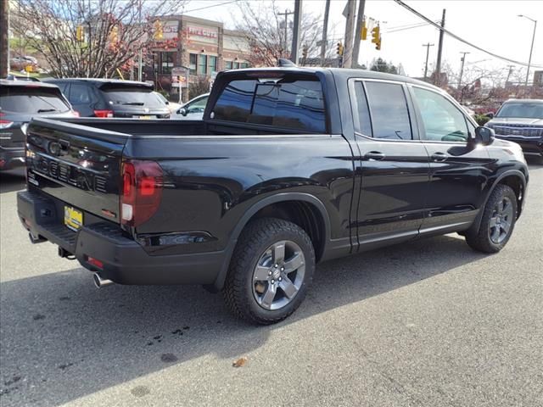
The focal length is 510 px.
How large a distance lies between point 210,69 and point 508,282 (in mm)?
48592

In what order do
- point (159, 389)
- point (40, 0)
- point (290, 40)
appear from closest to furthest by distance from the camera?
point (159, 389) → point (40, 0) → point (290, 40)

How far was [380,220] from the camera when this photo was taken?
4297 mm

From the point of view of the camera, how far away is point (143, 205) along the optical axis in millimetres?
2945

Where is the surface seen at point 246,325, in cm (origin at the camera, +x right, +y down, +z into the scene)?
(-18, 89, 373)

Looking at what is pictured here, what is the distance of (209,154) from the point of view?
3.15 m

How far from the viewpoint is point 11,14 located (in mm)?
19297

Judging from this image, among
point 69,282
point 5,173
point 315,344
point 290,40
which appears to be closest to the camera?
point 315,344

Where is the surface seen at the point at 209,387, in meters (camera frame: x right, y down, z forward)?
(-0.36, 1.06, 2.96)

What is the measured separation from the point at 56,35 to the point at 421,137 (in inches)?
736

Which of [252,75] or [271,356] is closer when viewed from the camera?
[271,356]

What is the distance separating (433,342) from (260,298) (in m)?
1.23

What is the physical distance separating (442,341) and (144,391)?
2.03 metres

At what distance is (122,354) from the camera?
332 cm

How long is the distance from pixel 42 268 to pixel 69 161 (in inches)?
69.0

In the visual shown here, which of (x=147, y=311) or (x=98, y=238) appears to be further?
(x=147, y=311)

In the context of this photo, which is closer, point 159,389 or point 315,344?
point 159,389

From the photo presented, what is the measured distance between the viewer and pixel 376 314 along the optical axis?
3994 millimetres

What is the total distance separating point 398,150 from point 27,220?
9.89ft

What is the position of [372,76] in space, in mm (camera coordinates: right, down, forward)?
(846, -1067, 4312)

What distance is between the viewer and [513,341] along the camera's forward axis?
11.8ft

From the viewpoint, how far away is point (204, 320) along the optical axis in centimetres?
383

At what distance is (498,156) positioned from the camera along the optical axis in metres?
5.35
